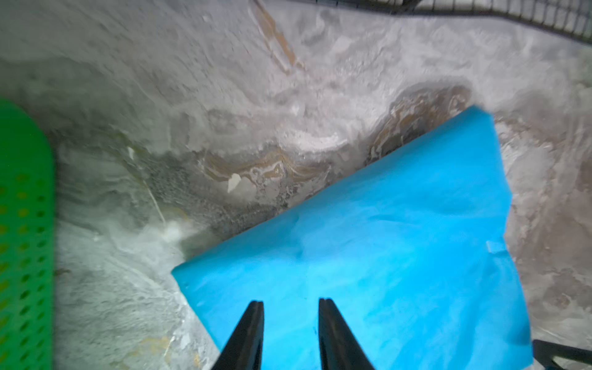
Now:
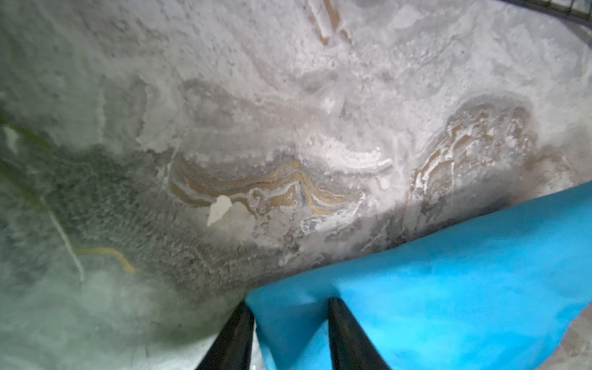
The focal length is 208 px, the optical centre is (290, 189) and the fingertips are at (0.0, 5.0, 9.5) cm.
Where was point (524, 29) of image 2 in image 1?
[447, 28]
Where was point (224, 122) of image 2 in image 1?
[231, 130]
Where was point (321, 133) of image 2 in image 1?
[292, 128]
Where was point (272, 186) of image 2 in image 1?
[264, 165]
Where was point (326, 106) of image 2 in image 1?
[294, 111]
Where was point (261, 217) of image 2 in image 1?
[259, 185]
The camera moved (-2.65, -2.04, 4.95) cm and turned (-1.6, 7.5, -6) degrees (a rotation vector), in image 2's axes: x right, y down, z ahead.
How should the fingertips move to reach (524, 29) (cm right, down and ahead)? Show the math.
Same point in image 1: (447, 28)
Lens distortion: small
With the camera's turn undone = (447, 28) rotated by (1.6, -7.5, 6) degrees = (425, 48)
Shift in x = 425 - 524 = -99 px
Pixels from centre = 425 - 290 = 135 px
Depth = (focal length * move right - pixels from centre * move ahead) / shift = (208 * (-2.65) - 135 * 4.95) / (-99) = (-551.2 - 668.25) / (-99) = -1219.45 / (-99) = 12.3 cm
Right of the camera ~ 13.9 cm
Down from the camera ~ -8.9 cm
Offset = (right, down, depth) - fingertips = (13.9, -8.9, 12.3) - (0.0, 5.0, 9.5) = (13.9, -13.9, 2.8) cm
Between the fingers? no
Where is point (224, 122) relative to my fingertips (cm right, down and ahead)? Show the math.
Same point in image 1: (231, 130)
Lens distortion: small
With the camera's turn undone = (231, 130) rotated by (1.6, -7.5, 6) degrees = (207, 113)
Shift in x = 207 - 224 = -17 px
Pixels from centre = 207 - 290 = -83 px
Depth = (focal length * move right - pixels from centre * move ahead) / shift = (208 * (-2.65) - (-83) * 4.95) / (-17) = (-551.2 - (-410.85)) / (-17) = -140.35 / (-17) = 8.3 cm
Right of the camera ~ -2.6 cm
Down from the camera ~ -2.5 cm
Offset = (right, down, depth) - fingertips = (-2.6, -2.5, 8.3) - (0.0, 5.0, 9.5) = (-2.6, -7.5, -1.2) cm
Between the fingers? no
